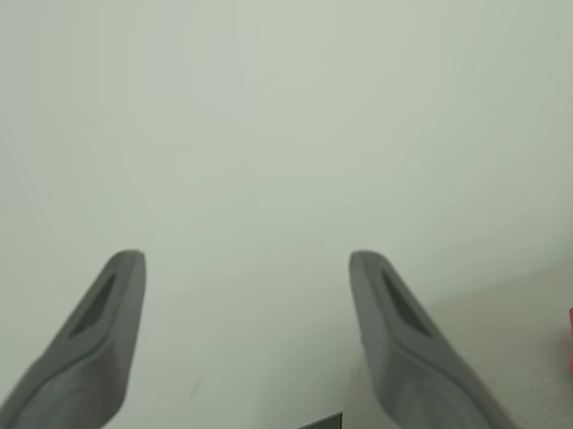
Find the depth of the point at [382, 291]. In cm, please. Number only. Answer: 9.5
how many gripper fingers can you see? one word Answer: Two
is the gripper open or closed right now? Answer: open, nothing between the fingers
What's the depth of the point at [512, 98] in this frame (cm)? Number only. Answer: 105.6
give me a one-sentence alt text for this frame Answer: A wrist camera view of a gray gripper in front of a plain pale wall, with a bit of something red at the right edge.
